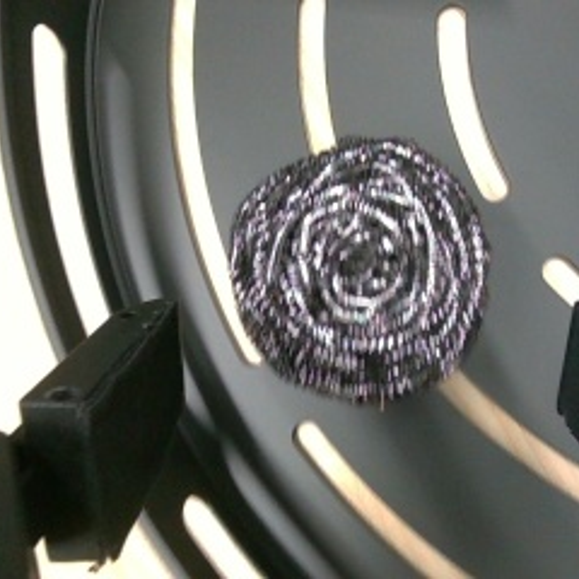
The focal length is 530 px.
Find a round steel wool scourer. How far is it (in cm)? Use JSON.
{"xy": [360, 249], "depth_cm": 10.7}
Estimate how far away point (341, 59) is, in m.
0.152
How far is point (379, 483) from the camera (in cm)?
14.4
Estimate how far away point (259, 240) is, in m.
0.113
